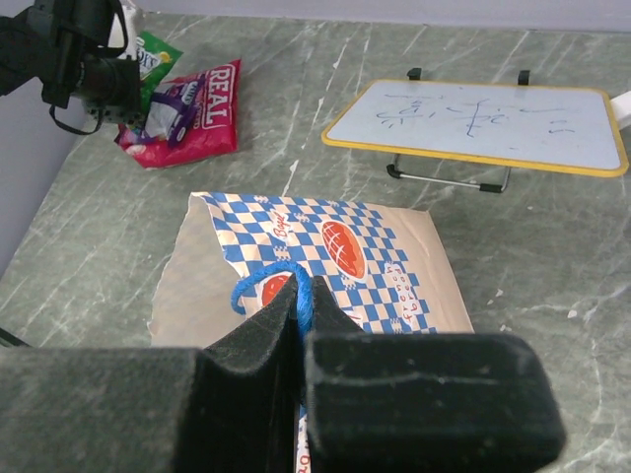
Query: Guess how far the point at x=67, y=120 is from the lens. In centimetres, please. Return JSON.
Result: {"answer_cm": 78.7}
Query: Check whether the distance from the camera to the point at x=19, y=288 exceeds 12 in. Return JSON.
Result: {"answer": true}
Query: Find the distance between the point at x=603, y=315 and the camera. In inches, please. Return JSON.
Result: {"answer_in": 16.6}
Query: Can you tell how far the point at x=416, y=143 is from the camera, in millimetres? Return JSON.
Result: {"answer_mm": 405}
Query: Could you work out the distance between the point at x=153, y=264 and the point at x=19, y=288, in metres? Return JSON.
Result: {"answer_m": 0.295}
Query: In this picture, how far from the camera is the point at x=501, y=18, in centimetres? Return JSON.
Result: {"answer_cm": 56.1}
